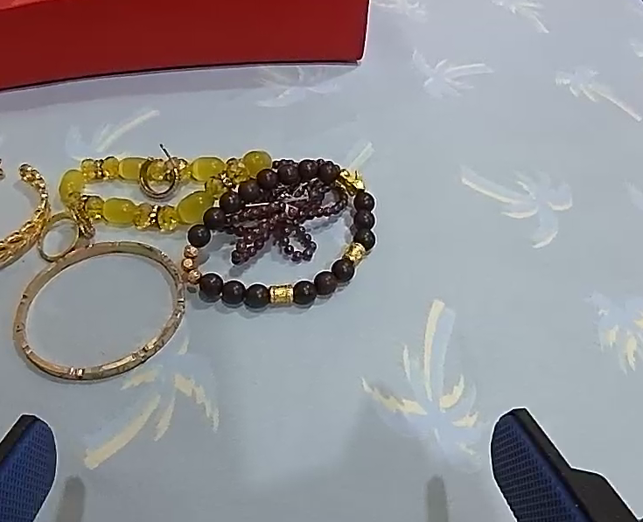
Q: Tell me how far into the scene the surface at (33,316) sits, measured from the camera. Answer in cm. Answer in JSON.
A: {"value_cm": 17.3}
Q: Is the separation between the surface at (560,239) and the camera under 35 cm? Answer in JSON.
A: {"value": true}
Q: From the camera, how far is the surface at (165,498) (cm)? Answer in JSON.
A: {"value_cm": 13.9}
Q: What margin of depth does the surface at (408,183) have over the surface at (224,197) (cm)? Answer in JSON.
A: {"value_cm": 3.2}
Q: what depth is the surface at (585,128) at
Answer in cm. Answer in JSON.
A: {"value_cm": 25.4}
